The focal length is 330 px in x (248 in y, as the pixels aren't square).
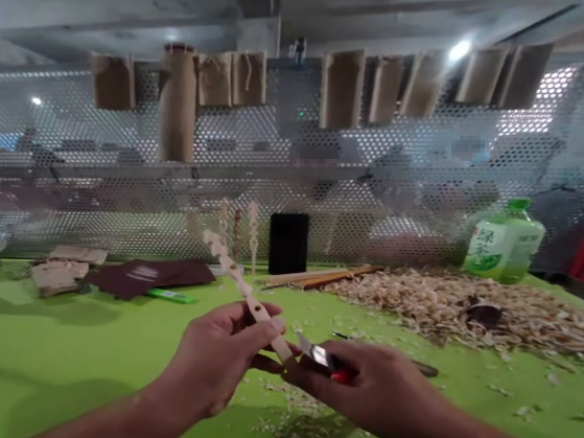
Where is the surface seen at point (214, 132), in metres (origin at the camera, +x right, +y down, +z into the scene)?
(-1.329, -1.903, 5.930)

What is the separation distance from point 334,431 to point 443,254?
0.667 m

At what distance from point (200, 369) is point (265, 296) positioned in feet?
1.254

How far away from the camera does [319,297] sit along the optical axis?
0.594 metres

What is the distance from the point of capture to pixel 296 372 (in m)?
0.257

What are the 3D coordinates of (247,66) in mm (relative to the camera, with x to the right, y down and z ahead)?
(-81, -328, 623)

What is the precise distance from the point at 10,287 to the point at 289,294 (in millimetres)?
557

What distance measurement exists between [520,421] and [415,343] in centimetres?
15.1

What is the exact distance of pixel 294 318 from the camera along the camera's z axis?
1.662 feet

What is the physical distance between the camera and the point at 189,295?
55.3 centimetres

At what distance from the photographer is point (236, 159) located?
5.609m

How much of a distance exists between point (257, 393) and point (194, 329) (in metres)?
0.150

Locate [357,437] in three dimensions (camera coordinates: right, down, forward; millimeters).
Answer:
(64, 264, 276)

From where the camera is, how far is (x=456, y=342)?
0.471 m

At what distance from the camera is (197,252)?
2.549ft

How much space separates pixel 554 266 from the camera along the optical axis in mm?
826

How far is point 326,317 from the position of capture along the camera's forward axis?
518 mm

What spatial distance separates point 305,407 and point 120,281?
46.2 centimetres
